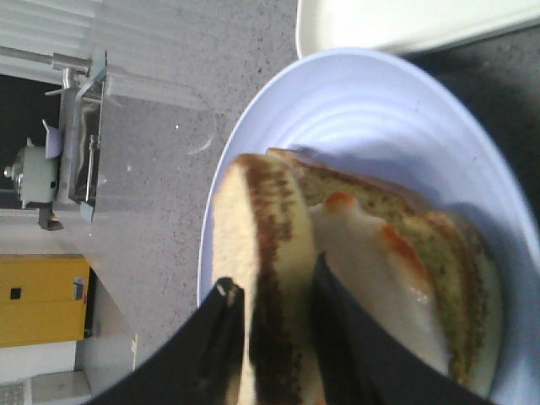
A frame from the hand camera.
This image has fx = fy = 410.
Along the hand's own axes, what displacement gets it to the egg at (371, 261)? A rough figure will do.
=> Right by 3 cm; up by 0 cm; forward by 2 cm
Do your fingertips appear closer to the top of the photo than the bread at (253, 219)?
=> No
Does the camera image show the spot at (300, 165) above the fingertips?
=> Yes
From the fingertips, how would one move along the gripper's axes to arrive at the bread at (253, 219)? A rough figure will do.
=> Left by 1 cm; up by 2 cm; forward by 1 cm
